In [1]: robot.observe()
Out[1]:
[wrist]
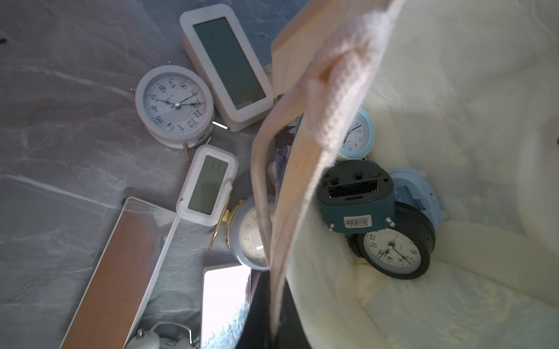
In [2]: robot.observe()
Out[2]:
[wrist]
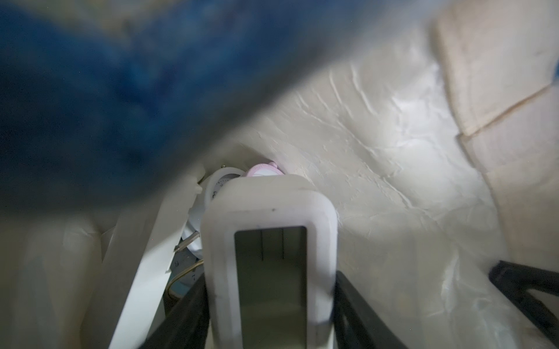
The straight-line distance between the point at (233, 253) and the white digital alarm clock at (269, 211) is 2 centimeters.
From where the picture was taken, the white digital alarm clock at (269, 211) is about 7 centimeters away.
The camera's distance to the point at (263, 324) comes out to 8 centimeters.
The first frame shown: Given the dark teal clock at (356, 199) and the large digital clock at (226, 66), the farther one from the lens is the large digital clock.
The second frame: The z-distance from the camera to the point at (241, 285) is 8 centimeters.
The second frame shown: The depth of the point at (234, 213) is 7 centimeters.
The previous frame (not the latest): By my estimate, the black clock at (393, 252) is 22 centimeters from the camera.
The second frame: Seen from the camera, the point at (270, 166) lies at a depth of 19 centimeters.
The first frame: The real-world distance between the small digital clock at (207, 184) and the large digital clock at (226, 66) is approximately 14 centimeters.
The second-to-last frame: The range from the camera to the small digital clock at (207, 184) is 24 centimeters.
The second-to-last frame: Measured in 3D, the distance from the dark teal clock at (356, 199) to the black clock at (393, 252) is 8 centimeters.
